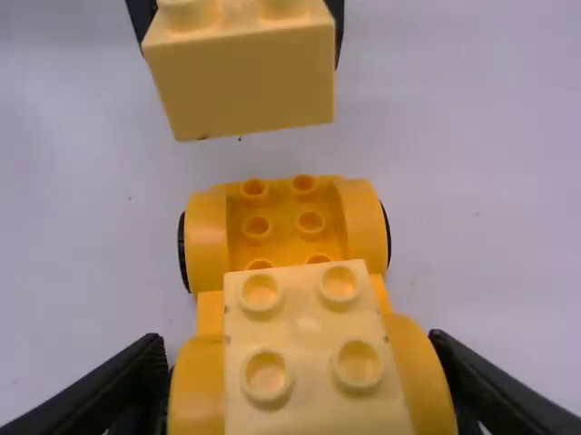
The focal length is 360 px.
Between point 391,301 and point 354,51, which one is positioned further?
point 354,51

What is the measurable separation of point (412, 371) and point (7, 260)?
14.1cm

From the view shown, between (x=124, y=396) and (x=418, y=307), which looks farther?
(x=418, y=307)

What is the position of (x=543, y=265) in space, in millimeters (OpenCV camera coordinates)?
(91, 16, 127)

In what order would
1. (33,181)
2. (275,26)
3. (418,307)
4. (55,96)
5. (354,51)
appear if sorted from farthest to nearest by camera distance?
1. (354,51)
2. (55,96)
3. (33,181)
4. (418,307)
5. (275,26)

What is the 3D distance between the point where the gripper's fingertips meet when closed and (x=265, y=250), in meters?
0.03

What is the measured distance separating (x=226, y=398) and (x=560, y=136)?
0.648 ft

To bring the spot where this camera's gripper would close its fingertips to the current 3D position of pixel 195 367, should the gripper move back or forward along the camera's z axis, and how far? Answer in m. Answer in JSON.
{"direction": "back", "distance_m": 0.024}

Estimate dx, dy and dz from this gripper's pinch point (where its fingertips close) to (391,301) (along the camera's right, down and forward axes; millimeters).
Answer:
(33, -8, 24)

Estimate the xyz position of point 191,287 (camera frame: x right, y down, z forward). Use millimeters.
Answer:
(-28, 18, 98)

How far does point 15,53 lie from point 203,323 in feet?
0.84

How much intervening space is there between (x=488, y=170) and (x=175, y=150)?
0.14 metres

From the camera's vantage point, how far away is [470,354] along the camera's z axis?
2.97 inches

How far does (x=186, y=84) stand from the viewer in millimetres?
62

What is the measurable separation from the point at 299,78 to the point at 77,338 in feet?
0.34

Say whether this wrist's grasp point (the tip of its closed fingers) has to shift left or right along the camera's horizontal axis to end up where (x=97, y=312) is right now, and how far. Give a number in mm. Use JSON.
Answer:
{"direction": "left", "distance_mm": 64}

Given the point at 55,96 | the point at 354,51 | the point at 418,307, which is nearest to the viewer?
the point at 418,307

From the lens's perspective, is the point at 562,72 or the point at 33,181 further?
the point at 562,72

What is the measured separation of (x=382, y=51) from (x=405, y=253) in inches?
6.36

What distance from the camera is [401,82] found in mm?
207

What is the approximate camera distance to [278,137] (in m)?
0.17

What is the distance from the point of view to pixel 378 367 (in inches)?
2.57

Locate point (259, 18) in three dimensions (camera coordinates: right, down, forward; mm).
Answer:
(-5, -34, 60)

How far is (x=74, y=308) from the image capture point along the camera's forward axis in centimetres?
11.7

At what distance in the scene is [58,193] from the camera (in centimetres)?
15.0

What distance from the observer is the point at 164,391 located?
3.48 inches

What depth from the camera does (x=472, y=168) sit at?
0.525 feet
